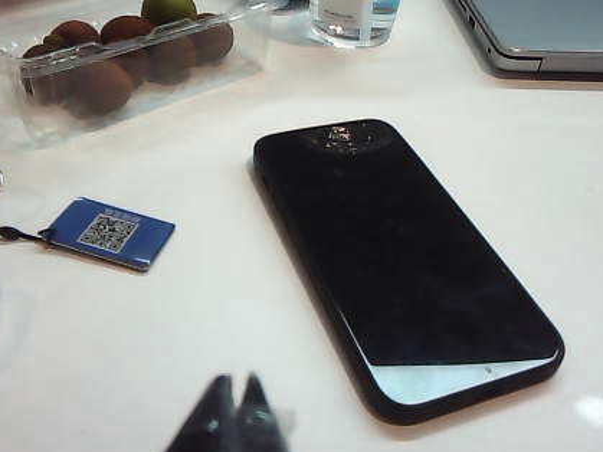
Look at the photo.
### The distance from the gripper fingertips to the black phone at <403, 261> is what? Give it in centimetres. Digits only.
19.2

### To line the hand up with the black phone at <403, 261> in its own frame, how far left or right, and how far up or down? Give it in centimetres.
5.2 to the right, 10.1 down

